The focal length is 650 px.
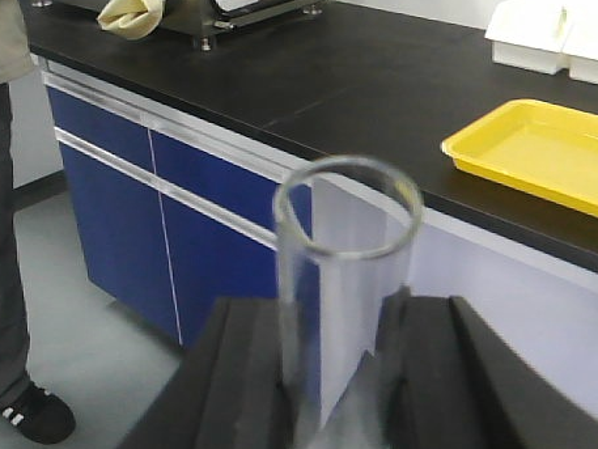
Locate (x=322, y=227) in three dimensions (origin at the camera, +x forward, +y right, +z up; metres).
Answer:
(0.186, 0.007, -0.001)

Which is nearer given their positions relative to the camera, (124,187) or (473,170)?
(473,170)

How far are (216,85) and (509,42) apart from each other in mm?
569

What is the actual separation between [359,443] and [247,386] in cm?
2.2

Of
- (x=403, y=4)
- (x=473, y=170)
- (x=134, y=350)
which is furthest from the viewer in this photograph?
(x=134, y=350)

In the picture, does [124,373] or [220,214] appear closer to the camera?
[220,214]

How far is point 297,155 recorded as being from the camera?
0.98 m

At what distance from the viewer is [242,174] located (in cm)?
114.8

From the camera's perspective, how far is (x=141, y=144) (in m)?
1.34

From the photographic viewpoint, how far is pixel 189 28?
136.6 centimetres

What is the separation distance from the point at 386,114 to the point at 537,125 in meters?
0.24

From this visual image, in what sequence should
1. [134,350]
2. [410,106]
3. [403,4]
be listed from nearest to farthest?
[410,106]
[403,4]
[134,350]

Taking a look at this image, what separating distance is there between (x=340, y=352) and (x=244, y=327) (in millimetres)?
18

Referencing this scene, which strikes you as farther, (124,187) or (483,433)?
(124,187)

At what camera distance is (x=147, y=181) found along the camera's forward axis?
54.69 inches

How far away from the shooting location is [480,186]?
85.0cm

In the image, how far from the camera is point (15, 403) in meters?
1.52

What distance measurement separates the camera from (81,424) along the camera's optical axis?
5.054 feet

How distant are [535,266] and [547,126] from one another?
31.2cm

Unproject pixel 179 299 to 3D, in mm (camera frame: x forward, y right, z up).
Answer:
(1516, -269, -168)

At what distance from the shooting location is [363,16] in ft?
5.22

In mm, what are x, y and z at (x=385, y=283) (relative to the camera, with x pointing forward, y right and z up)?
(98, 13, -9)

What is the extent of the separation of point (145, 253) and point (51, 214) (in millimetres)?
963
